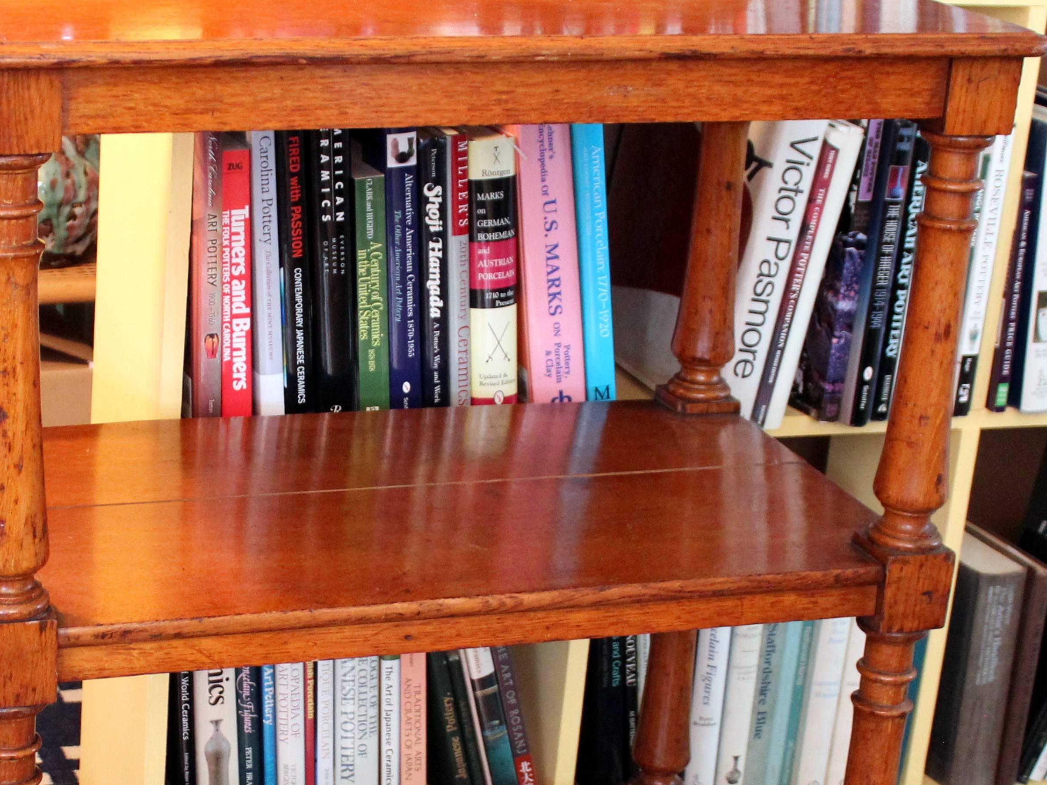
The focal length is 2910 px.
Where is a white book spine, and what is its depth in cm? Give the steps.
Location: (817, 261)
Endpoints: (774, 426), (852, 122)
Size in the image = sqrt((852 - 774)^2 + (426 - 122)^2) = 314 px
Physical size: about 27.5 cm
Distance = focal length * physical size / size in the image = 2910 * 27.5 / 314 = 254.9 cm
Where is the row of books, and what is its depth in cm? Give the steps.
Location: (399, 269)
Endpoints: (191, 280), (607, 257)
Size in the image = sqrt((607 - 191)^2 + (280 - 257)^2) = 417 px
Physical size: about 35.5 cm
Distance = focal length * physical size / size in the image = 2910 * 35.5 / 417 = 247.7 cm
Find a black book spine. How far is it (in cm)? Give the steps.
Location: (884, 263)
Endpoints: (858, 424), (904, 121)
Size in the image = sqrt((904 - 858)^2 + (424 - 121)^2) = 306 px
Physical size: about 27.4 cm
Distance = focal length * physical size / size in the image = 2910 * 27.4 / 306 = 260.6 cm
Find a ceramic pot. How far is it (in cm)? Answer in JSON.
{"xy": [55, 198], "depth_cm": 330.9}
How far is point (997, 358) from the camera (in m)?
2.701
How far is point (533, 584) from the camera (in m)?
2.174
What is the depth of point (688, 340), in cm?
252.9
